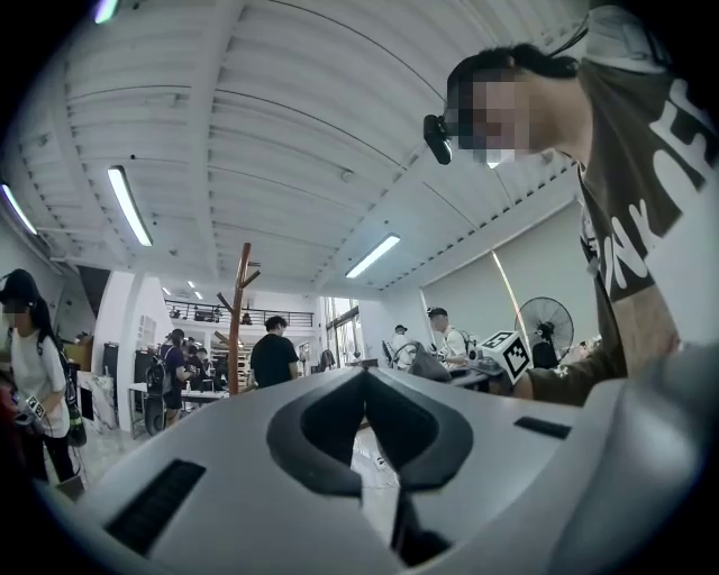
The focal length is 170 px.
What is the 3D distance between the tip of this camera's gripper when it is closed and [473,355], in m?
0.282

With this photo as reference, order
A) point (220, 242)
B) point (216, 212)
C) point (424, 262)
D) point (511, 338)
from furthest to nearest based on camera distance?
point (424, 262)
point (220, 242)
point (216, 212)
point (511, 338)

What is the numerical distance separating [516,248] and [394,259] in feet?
7.353

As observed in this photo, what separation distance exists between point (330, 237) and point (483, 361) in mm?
2431

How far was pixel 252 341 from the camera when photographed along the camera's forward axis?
5.552 metres

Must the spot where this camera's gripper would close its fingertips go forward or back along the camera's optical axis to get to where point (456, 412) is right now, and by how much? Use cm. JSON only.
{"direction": "back", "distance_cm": 5.4}

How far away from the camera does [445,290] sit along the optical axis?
3.333m

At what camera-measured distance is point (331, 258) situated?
2926 mm

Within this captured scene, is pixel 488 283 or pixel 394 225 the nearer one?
pixel 394 225

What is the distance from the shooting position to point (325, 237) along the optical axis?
241.1cm

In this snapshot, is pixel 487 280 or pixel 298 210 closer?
pixel 298 210

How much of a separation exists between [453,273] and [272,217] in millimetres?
3313

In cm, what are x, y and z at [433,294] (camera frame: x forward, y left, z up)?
(356.1, -158.4, -19.9)

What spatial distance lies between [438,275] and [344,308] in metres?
2.844

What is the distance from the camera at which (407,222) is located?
92.16 inches

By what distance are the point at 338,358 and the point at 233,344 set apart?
16.884ft

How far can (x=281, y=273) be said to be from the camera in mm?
3131

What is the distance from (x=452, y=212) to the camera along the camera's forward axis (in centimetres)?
221.7

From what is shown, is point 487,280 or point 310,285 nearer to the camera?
point 487,280

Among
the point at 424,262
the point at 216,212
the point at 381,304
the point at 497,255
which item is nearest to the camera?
the point at 216,212

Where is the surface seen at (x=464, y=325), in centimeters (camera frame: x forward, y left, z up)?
(298.0, -202.6, -77.3)

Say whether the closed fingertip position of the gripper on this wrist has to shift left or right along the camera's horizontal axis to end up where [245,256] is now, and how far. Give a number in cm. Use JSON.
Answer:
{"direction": "left", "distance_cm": 49.0}

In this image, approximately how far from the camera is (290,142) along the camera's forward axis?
1140 mm

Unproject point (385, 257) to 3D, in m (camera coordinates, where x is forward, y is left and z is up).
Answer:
(3.174, -0.472, 0.535)

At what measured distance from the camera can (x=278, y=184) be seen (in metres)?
1.503

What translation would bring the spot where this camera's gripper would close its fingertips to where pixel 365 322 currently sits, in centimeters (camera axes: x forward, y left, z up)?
(500.2, -13.3, -108.6)

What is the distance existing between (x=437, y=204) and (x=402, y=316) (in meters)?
2.693
